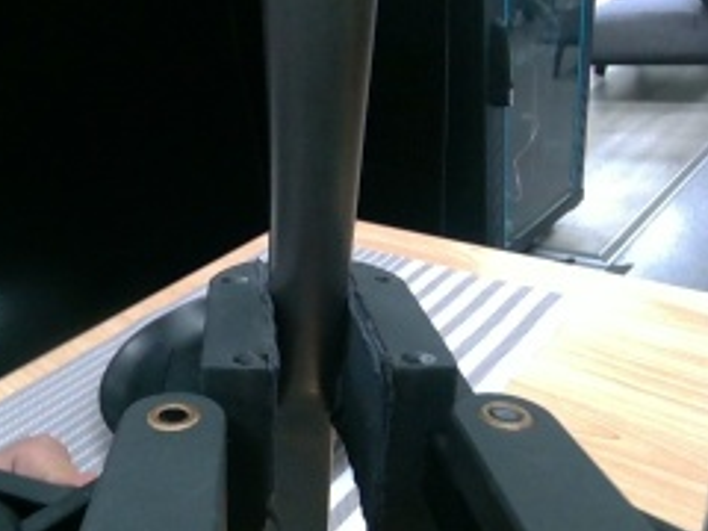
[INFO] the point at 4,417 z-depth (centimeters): 44.2
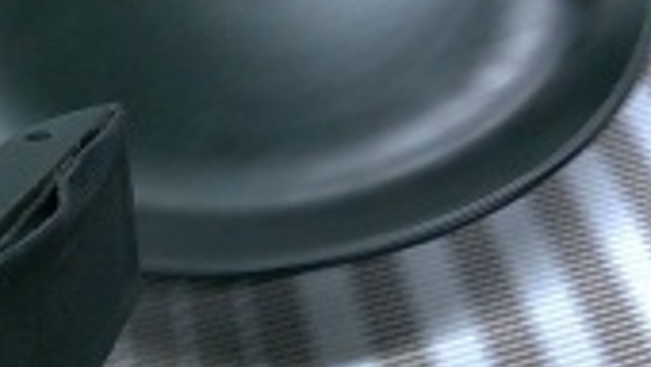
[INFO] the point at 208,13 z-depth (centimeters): 22.3
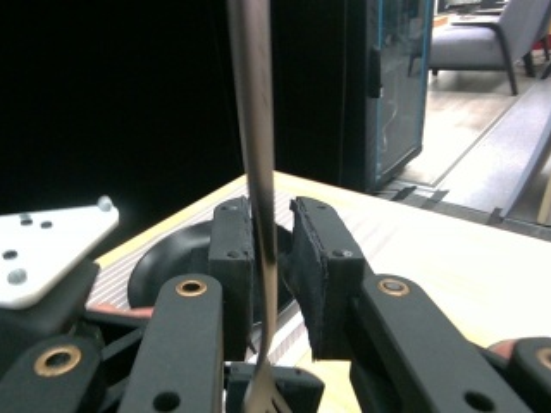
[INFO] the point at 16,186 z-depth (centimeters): 95.1
